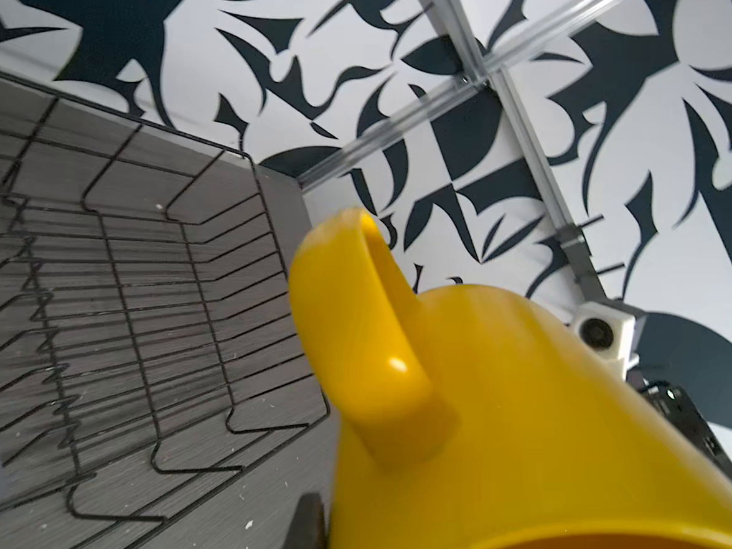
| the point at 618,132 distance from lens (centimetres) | 72.4 |
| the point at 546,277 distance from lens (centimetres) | 77.5 |
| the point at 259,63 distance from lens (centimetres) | 59.7 |
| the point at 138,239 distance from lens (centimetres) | 47.8 |
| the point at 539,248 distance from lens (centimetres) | 77.9 |
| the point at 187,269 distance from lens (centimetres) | 54.2 |
